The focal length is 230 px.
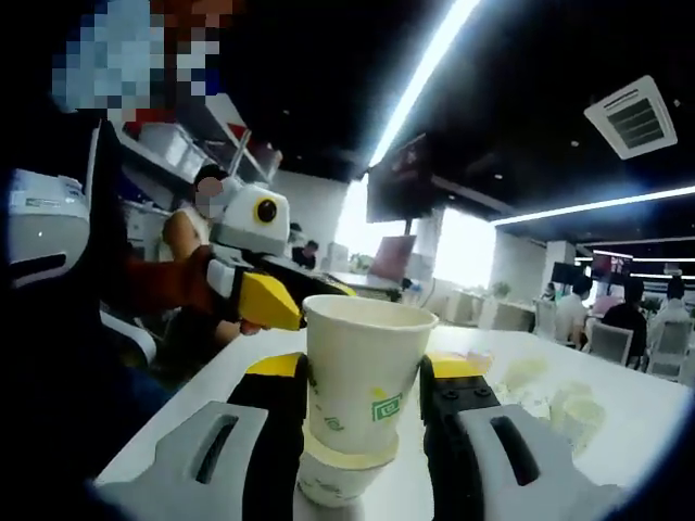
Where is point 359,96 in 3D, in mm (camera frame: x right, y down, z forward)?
(-16, -1803, 2209)

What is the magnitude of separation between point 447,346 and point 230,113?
3.38 m

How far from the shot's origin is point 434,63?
1.28 meters

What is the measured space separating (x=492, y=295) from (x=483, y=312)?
21.80 inches

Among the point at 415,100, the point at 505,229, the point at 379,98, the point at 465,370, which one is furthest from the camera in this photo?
the point at 505,229

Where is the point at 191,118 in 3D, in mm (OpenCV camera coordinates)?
(-1413, -1113, 1274)

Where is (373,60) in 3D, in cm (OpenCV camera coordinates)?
(10.9, -179.8, 159.1)

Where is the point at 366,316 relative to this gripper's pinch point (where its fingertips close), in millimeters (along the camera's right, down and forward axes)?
(-8, -17, 8)

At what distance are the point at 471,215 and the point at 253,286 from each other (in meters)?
5.46

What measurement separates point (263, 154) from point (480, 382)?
368.2 cm

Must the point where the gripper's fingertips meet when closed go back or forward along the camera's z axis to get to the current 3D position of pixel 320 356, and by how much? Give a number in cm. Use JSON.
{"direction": "back", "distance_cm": 3.8}

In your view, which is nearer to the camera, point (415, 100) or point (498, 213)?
point (415, 100)

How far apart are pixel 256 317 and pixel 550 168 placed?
12.061ft

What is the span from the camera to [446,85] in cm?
169.4

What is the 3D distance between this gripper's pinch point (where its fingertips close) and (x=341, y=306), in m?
0.03

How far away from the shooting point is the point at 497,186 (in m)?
3.48

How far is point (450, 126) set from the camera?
2.39 meters

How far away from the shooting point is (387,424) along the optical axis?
0.300 ft

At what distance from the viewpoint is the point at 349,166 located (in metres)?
4.22

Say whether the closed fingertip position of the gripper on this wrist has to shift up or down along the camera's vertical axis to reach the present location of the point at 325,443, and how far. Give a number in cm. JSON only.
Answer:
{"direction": "down", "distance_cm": 4.5}

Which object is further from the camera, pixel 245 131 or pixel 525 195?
pixel 525 195

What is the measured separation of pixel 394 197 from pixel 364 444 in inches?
41.49

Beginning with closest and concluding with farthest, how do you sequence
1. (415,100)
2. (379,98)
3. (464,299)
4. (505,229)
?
(415,100)
(379,98)
(464,299)
(505,229)

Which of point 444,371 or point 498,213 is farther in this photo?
point 498,213

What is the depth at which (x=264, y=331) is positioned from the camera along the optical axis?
43.8 cm

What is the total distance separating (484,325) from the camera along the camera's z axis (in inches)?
132.51

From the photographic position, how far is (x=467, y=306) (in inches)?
161.28
